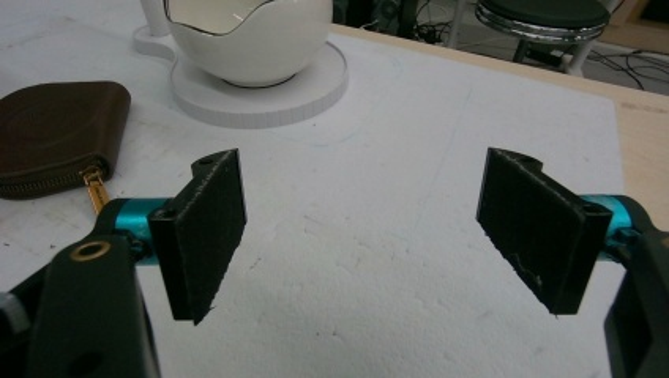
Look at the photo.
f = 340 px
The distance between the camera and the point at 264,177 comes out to 9.4 in.
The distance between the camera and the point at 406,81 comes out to 13.2 in.
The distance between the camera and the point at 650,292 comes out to 2.4 in.
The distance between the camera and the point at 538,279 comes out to 3.4 in.
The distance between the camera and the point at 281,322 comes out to 6.6 in.
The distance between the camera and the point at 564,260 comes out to 3.0 in.
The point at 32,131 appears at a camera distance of 9.0 in.
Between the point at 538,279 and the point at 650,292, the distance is 1.0 in.
